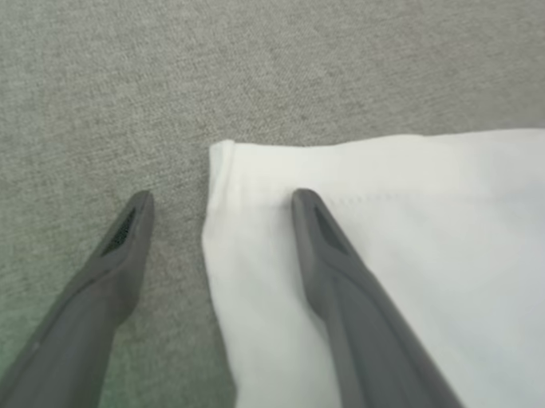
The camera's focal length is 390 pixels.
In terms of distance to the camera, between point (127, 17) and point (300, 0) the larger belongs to point (300, 0).
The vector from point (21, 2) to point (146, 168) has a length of 3.3 in.
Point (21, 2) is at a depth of 4.8 in.
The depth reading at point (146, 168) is 4.0 in.
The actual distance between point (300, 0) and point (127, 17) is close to 2.6 in.
